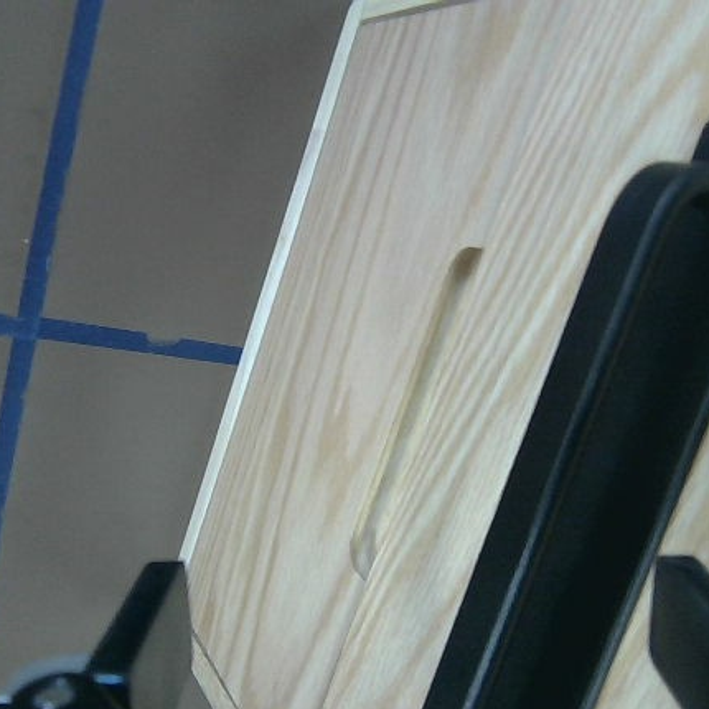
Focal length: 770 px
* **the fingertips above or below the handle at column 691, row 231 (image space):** below
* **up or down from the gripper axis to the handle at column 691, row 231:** up
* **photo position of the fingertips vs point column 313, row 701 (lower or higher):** higher
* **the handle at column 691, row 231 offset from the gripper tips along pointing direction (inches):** 1.1
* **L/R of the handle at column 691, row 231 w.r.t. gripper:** right
